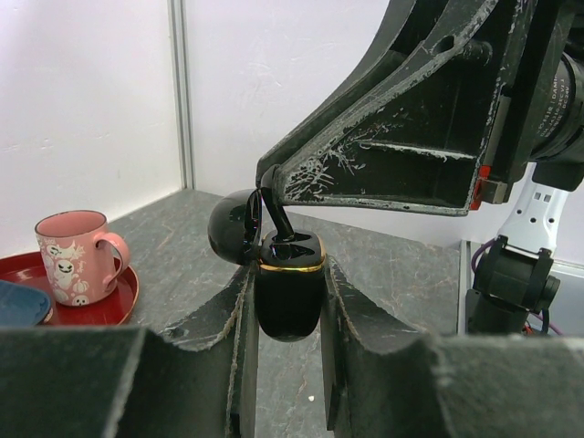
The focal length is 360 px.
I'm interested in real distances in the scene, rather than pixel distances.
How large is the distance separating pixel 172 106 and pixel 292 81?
0.33m

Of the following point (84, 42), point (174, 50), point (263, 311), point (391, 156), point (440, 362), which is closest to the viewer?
point (440, 362)

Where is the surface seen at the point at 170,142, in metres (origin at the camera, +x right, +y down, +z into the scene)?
(-0.333, -0.204, 0.933)

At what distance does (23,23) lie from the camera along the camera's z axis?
1.883ft

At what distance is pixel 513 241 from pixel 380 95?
39.5 cm

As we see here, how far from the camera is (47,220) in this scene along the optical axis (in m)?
0.50

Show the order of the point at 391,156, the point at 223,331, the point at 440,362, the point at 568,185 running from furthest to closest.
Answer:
1. the point at 568,185
2. the point at 391,156
3. the point at 223,331
4. the point at 440,362

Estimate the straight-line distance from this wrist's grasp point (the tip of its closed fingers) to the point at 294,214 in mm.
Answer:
716

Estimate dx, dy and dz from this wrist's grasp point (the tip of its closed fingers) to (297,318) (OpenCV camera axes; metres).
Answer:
(0.002, 0.014, -0.032)

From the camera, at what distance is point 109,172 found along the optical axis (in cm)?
78.3

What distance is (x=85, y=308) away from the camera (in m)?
0.51

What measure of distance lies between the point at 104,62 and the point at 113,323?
532mm

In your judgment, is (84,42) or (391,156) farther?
(84,42)

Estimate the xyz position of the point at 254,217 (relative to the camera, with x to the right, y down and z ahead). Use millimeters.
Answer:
(-16, -1, 135)

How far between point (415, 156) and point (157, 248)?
0.63 meters

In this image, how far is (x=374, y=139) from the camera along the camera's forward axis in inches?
5.35

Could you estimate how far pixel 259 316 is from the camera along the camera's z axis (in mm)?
119

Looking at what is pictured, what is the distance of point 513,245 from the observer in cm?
43.8

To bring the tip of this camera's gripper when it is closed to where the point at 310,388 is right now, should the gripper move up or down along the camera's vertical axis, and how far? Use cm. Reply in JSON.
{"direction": "down", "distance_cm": 17.8}

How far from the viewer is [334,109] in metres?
0.15

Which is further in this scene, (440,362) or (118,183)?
(118,183)

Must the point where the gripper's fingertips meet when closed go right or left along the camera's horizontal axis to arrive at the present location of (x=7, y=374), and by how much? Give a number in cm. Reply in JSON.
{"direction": "left", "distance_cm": 2.4}

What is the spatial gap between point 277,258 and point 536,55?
0.411 feet

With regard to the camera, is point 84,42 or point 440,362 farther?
point 84,42

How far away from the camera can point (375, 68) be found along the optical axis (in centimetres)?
15.3

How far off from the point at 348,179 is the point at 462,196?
49mm

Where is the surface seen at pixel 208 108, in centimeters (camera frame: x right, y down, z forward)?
(-22.8, -28.8, 91.2)
